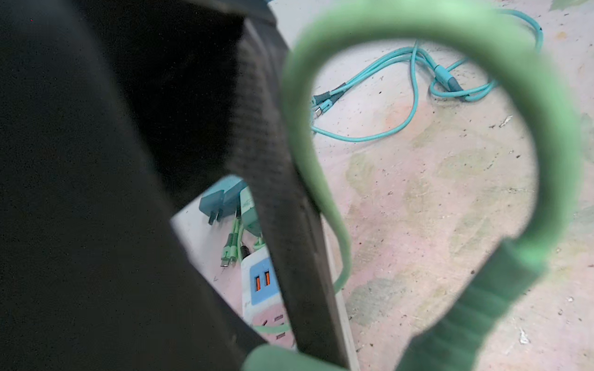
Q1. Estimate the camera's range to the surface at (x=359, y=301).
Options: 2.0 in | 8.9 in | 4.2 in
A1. 8.9 in

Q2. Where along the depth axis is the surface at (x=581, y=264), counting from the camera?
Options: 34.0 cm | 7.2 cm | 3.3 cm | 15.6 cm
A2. 15.6 cm

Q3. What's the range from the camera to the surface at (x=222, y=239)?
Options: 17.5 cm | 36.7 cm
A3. 36.7 cm

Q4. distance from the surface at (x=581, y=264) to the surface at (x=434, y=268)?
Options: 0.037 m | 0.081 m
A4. 0.081 m

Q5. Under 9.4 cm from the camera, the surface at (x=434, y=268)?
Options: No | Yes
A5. No

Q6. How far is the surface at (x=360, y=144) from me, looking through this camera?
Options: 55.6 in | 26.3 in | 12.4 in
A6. 12.4 in

